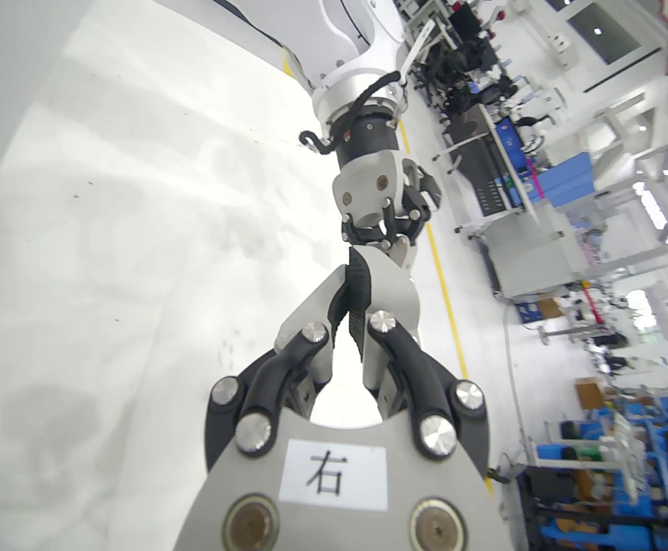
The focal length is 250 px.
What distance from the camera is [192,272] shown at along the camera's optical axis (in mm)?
282

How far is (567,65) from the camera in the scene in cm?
409.2

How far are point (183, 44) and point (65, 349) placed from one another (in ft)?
1.564

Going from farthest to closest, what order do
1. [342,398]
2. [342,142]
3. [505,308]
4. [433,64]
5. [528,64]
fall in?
[528,64]
[433,64]
[505,308]
[342,398]
[342,142]

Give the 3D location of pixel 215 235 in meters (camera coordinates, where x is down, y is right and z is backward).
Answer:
(-0.036, -0.146, -0.314)

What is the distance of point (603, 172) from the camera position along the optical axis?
3572 millimetres

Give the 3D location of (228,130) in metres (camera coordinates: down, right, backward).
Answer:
(-0.208, -0.160, -0.384)

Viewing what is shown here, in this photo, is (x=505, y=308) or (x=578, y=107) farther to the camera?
(x=578, y=107)

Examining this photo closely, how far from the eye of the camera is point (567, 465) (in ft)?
5.819

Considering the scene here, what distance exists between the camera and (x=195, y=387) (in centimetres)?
24.4

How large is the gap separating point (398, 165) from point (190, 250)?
245 millimetres

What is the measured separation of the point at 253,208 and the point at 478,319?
8.633ft

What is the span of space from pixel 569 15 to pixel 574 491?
23.461ft

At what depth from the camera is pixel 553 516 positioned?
137.7 cm

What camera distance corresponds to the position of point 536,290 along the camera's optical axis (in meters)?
2.690

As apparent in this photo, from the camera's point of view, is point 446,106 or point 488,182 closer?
point 488,182

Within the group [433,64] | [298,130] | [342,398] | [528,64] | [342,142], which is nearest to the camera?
[342,142]

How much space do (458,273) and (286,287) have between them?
2520 mm

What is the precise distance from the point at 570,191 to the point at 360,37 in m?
4.257

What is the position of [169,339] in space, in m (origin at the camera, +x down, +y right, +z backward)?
(0.077, -0.163, -0.247)

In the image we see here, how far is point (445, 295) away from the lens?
2.164 m

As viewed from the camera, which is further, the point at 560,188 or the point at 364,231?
the point at 560,188

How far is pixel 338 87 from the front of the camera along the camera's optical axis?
20.2 centimetres
